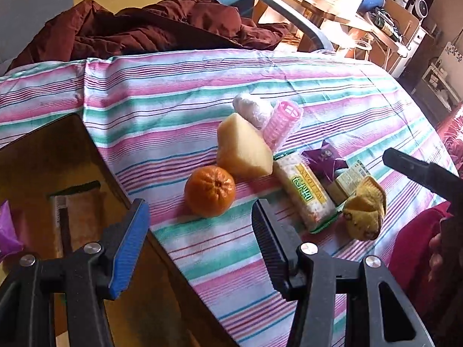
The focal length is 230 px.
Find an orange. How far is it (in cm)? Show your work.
Pixel: (210, 190)
Opposite edges: (209, 165), (209, 217)
Apparent size = 217 - 165 = 52 px
Real size: about 4.8 cm
Depth = focal length * real size / apparent size = 230 * 4.8 / 52 = 21.2 cm
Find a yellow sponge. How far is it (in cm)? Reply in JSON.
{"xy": [365, 210], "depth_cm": 20.7}
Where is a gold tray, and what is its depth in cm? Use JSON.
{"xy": [162, 324], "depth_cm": 15.6}
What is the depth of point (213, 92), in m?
0.348
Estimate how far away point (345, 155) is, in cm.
31.6
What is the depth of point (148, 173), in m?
0.243
